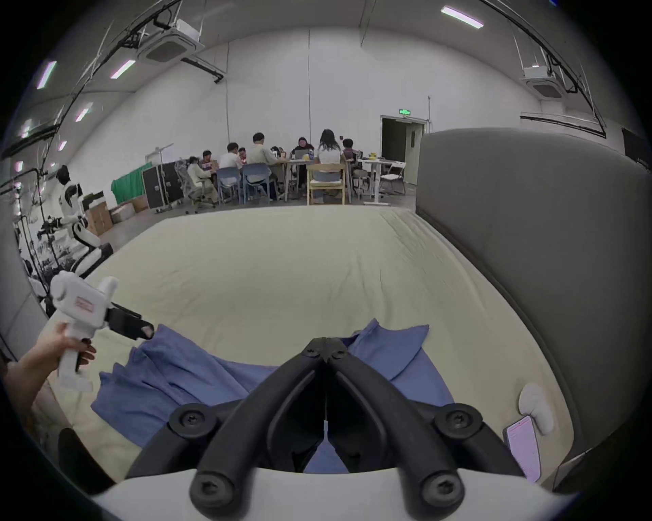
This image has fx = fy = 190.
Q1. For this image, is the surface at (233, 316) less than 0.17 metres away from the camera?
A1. nope

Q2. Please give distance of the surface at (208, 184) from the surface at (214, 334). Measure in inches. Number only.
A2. 162.1

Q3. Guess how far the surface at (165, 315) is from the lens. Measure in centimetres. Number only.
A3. 40.0

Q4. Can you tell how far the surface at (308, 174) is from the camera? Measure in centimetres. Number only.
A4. 267.3

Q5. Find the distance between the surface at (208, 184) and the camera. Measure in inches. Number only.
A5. 132.7

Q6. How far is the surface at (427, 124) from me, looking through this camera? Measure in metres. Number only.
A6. 4.510

